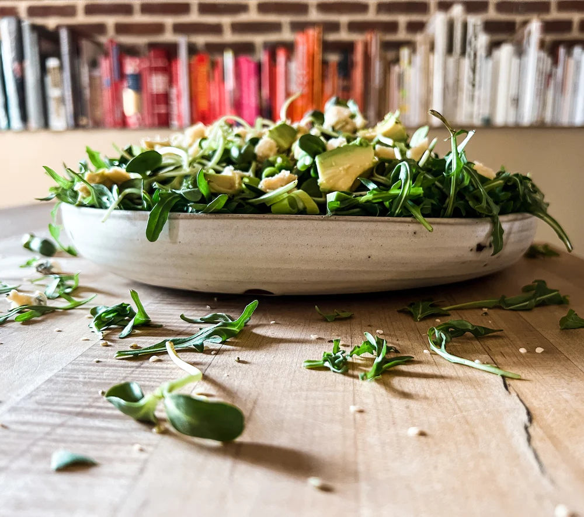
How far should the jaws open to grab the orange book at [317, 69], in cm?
Edge to edge, the orange book at [317, 69] spans 2.3 centimetres.

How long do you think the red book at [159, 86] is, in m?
Judging from the image, the red book at [159, 86] is about 0.197 metres long.

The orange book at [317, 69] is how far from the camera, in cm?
The distance from the camera to the orange book at [317, 69] is 186.3 centimetres.

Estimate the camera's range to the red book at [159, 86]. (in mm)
The range from the camera to the red book at [159, 86] is 1900 millimetres.

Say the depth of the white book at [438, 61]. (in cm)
From where the picture was taken, the white book at [438, 61] is about 179.3 centimetres away.

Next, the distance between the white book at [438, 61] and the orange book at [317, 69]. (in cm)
The vector from the white book at [438, 61] to the orange book at [317, 69] has a length of 29.5 centimetres.

